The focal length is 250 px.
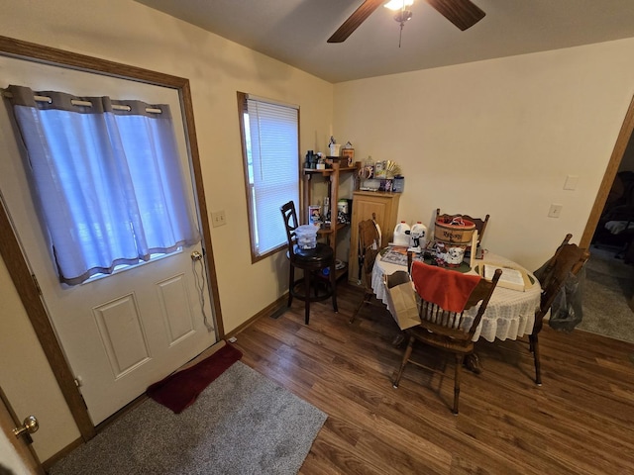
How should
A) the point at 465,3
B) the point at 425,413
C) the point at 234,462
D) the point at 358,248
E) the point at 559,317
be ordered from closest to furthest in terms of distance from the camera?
the point at 465,3 → the point at 234,462 → the point at 425,413 → the point at 559,317 → the point at 358,248

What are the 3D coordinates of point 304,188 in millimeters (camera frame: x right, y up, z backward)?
(-139, 549, -2785)

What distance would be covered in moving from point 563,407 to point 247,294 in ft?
8.07

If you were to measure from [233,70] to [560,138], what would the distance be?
264 centimetres

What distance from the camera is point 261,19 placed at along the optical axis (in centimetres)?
149

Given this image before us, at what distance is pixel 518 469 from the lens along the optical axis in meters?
1.32

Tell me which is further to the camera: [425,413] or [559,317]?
[559,317]

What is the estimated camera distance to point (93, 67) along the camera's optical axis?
1.21 metres

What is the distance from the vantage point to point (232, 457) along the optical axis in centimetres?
138

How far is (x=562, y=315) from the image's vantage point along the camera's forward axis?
6.81ft

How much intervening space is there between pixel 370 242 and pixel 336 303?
0.77m

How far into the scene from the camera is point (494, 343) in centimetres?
216

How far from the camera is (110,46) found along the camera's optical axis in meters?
1.26

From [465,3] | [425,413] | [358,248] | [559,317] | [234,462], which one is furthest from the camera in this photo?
[358,248]

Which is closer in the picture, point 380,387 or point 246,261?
point 380,387

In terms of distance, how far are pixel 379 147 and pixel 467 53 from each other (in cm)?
106

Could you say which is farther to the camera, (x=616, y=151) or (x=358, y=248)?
(x=358, y=248)

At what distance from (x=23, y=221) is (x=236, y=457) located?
5.17 feet

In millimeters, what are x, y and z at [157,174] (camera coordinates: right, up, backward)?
(-974, 383, -1515)

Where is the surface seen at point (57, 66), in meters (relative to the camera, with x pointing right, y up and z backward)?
(-1.18, 0.78, -1.13)

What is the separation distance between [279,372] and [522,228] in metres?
2.49

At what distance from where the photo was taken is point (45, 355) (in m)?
1.23

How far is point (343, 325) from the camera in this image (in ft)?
7.96
